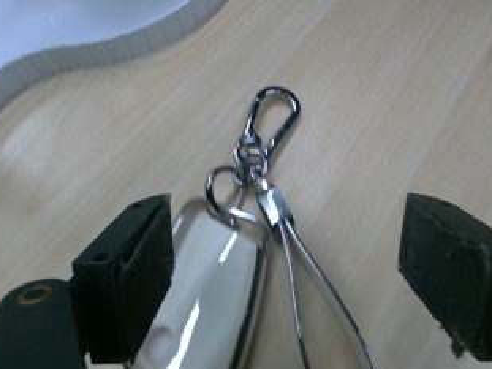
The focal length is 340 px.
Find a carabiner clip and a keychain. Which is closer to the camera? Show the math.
Carabiner clip: at (252, 155), depth ~ 14.6 cm
Keychain: at (195, 347), depth ~ 11.5 cm
Comparison: 11.5 < 14.6
Closer to the camera: keychain
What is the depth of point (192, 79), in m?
0.17
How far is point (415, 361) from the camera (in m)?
0.12
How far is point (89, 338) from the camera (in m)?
0.07
